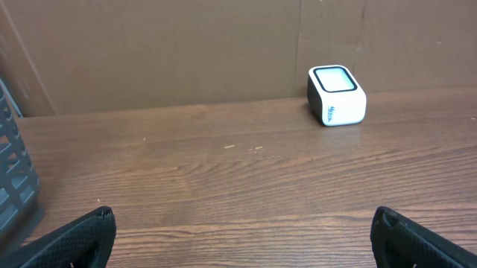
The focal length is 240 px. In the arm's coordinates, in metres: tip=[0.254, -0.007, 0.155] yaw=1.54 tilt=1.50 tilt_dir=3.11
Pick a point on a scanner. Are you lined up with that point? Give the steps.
Scanner: pixel (337, 95)
Spot straight below the gripper: below the picture
Error right in the picture ≈ 0.184 m
Error up in the picture ≈ 0.374 m
Picture right, in the arm's axes = (cos(yaw), sin(yaw)) = (cos(1.54), sin(1.54)) = (0.031, 1.000)
Picture up, in the arm's axes = (-sin(yaw), cos(yaw)) = (-1.000, 0.031)
Move = error right × picture right + error up × picture up = 0.184 × (0.031, 1.000) + 0.374 × (-1.000, 0.031) = (-0.368, 0.196) m
Target = tip + move = (0.254, -0.007) + (-0.368, 0.196) = (-0.114, 0.189) m
Distance to move = √((-0.368)² + 0.196²) = 0.417 m
Lined up (within 0.02 m)? 0.417 ≥ 0.02, so no
